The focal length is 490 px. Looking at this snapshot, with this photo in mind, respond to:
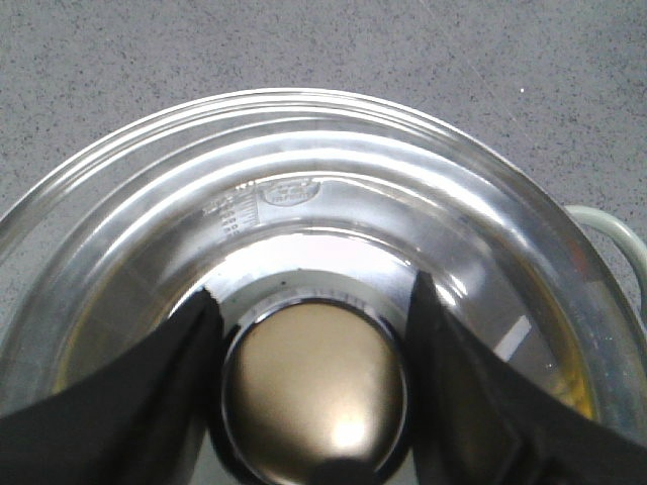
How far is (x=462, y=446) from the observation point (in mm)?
85

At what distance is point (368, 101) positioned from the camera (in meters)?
0.17

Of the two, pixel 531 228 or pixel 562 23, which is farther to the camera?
pixel 562 23

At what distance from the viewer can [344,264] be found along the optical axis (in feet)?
0.59

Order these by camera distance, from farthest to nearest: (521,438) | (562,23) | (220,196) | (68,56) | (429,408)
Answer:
(562,23) → (68,56) → (220,196) → (429,408) → (521,438)

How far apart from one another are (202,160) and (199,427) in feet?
0.30

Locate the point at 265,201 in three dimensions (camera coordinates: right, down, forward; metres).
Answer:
(-0.021, -0.007, 0.174)

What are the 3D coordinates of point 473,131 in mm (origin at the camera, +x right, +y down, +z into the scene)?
(114, -67, 379)

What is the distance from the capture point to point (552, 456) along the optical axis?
2.50 inches

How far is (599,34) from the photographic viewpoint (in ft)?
1.39

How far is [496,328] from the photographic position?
188 millimetres

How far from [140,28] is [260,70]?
0.330ft

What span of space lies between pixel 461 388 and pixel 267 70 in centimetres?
33.9

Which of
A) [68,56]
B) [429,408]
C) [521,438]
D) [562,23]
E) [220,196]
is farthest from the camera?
[562,23]

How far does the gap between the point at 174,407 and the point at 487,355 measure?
5.6cm

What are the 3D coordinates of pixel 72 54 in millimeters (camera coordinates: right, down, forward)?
(-191, -126, 378)

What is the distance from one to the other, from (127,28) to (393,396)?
0.38m

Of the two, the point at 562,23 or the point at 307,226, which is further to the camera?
the point at 562,23

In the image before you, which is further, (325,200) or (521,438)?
(325,200)

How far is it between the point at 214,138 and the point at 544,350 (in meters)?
0.14

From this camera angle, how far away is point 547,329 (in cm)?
18.4

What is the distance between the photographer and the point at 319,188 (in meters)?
0.17

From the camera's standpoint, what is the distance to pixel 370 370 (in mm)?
102
